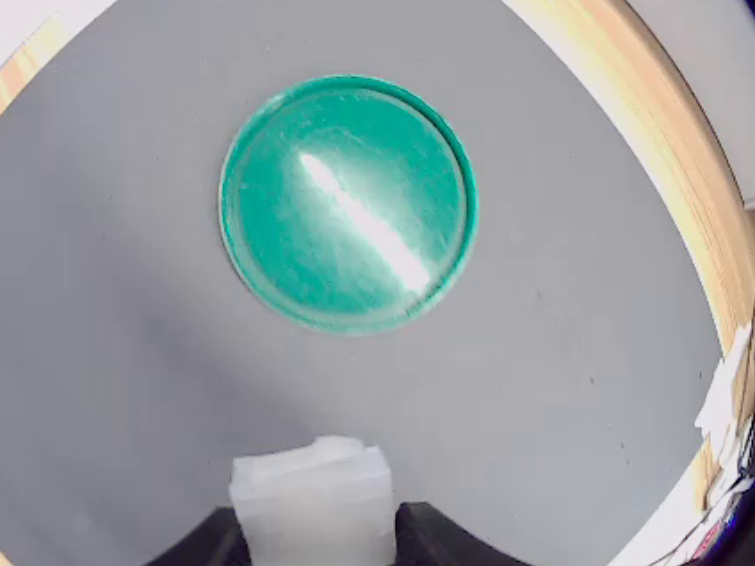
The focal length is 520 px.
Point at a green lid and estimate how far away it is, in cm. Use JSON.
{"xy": [349, 200], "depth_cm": 16.9}
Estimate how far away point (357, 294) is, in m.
0.165
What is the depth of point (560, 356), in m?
0.167
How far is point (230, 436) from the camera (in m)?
0.161
